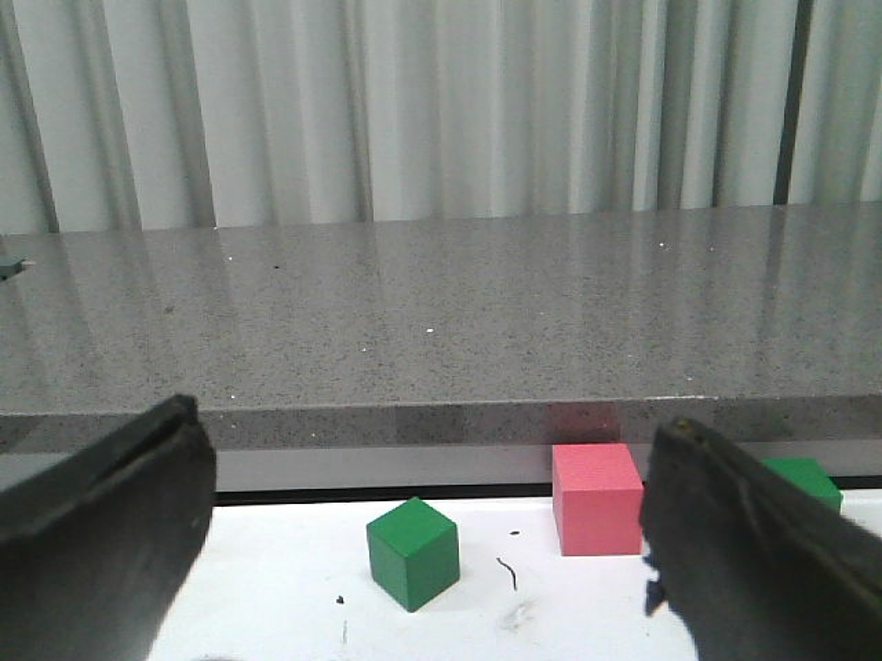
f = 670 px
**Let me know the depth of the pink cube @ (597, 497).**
~0.500 m

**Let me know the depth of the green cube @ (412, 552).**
~0.463 m

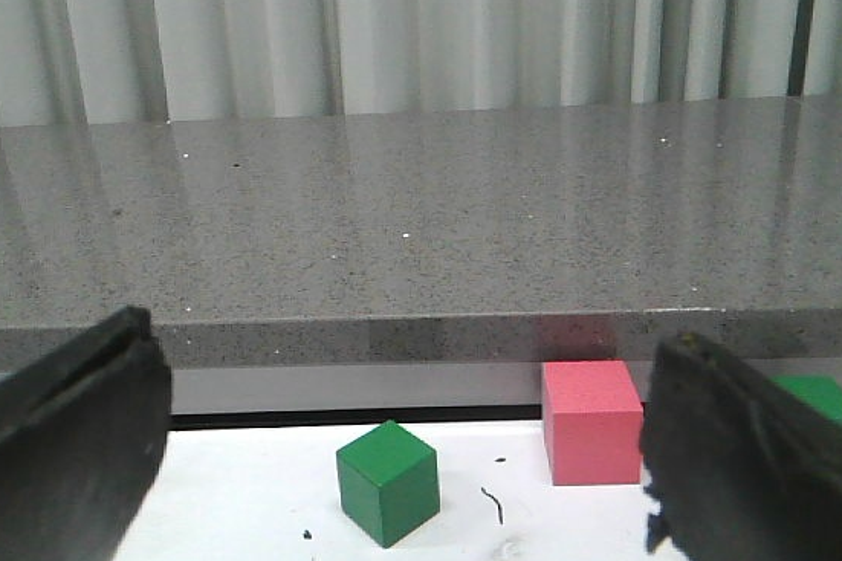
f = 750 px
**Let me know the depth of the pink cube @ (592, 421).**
~0.500 m

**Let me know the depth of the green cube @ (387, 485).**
~0.463 m

